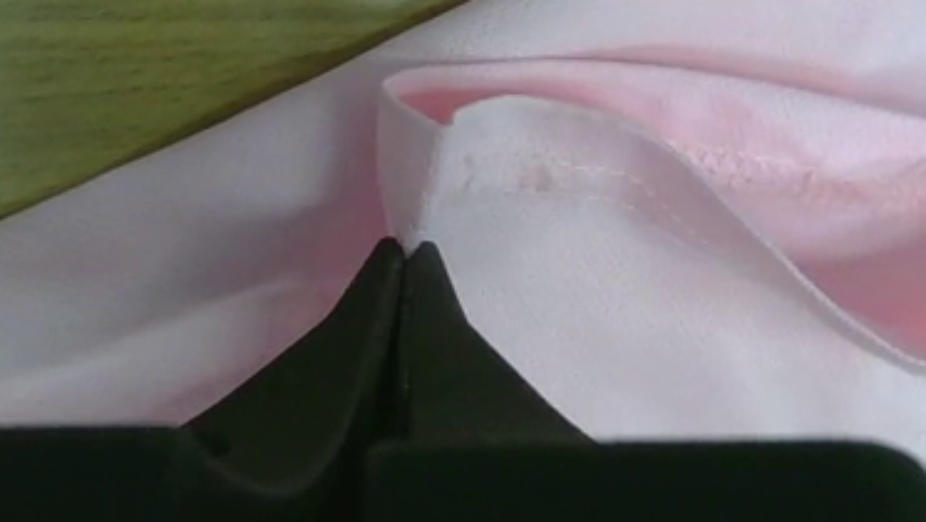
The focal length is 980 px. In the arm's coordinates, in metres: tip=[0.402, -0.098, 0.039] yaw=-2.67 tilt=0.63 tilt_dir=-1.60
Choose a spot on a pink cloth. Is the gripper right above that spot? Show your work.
Pink cloth: at (850, 147)
Going straight down, the gripper lands at: (375, 221)
Error right in the picture ≈ 0.092 m
Error up in the picture ≈ 0.004 m
Picture right, in the arm's axes = (cos(yaw), sin(yaw)) = (cos(-2.67), sin(-2.67)) = (-0.891, -0.454)
Picture up, in the arm's axes = (-sin(yaw), cos(yaw)) = (0.454, -0.891)
Move = error right × picture right + error up × picture up = 0.092 × (-0.891, -0.454) + 0.004 × (0.454, -0.891) = (-0.080, -0.045) m
Target = tip + move = (0.402, -0.098) + (-0.080, -0.045) = (0.322, -0.143) m
Length of the move = √((-0.080)² + (-0.045)²) = 0.092 m
Lined up (within 0.02 m)? 0.092 ≥ 0.02, so no
